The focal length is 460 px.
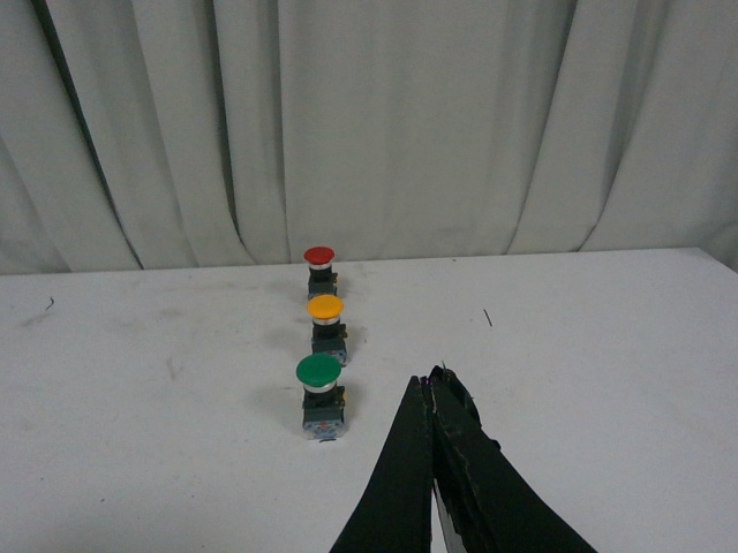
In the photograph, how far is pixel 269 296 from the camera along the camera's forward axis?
627 mm

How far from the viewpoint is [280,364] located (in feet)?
1.665

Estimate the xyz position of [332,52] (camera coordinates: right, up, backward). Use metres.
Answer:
(-0.043, 0.264, -0.524)

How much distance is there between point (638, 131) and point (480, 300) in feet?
0.991

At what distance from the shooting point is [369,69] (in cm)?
53.8

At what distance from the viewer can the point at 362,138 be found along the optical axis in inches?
22.93

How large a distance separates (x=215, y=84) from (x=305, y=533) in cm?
49.1

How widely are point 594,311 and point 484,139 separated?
0.261m

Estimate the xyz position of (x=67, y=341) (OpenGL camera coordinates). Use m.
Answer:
(-0.368, -0.072, -0.553)

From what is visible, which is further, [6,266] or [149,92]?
[6,266]

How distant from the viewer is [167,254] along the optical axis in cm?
68.0

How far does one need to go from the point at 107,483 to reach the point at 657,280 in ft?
2.299

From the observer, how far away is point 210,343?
543mm

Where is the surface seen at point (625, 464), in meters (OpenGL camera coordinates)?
(0.219, -0.157, -0.389)

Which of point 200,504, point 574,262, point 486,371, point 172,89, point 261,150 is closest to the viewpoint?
point 200,504

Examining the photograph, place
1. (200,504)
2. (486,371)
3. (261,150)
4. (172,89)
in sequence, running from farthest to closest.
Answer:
1. (261,150)
2. (172,89)
3. (486,371)
4. (200,504)

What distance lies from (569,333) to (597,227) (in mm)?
227

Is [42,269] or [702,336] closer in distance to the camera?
[702,336]

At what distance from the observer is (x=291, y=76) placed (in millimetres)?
532

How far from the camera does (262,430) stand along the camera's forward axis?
430mm

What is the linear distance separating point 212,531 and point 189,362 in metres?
0.213

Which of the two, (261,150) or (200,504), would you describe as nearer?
(200,504)

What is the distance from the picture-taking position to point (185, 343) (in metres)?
0.544
